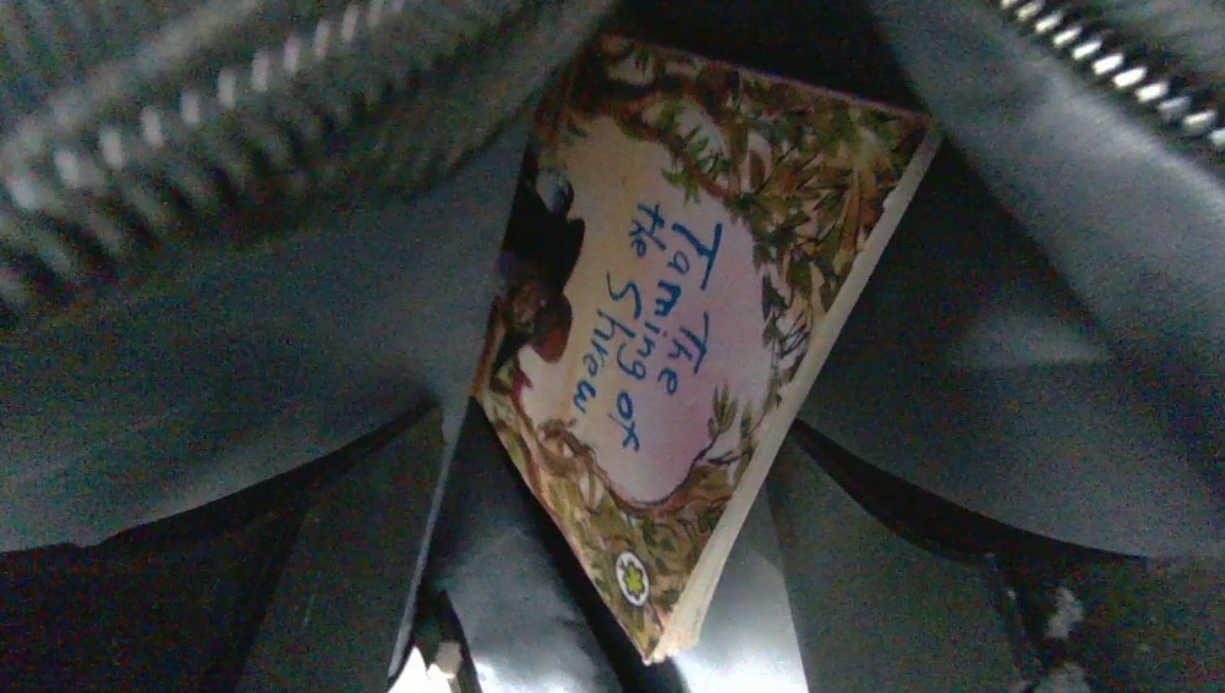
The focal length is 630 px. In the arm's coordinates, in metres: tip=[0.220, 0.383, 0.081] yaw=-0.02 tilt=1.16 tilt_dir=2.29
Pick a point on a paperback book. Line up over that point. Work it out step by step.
Paperback book: at (679, 347)
Going straight down, the gripper lands at: (599, 422)
Error right in the picture ≈ 0.015 m
Error up in the picture ≈ 0.018 m
Picture right, in the arm's axes = (cos(yaw), sin(yaw)) = (cos(-0.02), sin(-0.02)) = (1.000, -0.020)
Picture up, in the arm's axes = (-sin(yaw), cos(yaw)) = (0.020, 1.000)
Move = error right × picture right + error up × picture up = 0.015 × (1.000, -0.020) + 0.018 × (0.020, 1.000) = (0.015, 0.018) m
Goal = tip + move = (0.220, 0.383) + (0.015, 0.018) = (0.235, 0.401) m
Distance to move = √(0.015² + 0.018²) = 0.023 m
Lined up already (within 0.02 m)? 0.023 ≥ 0.02, so no
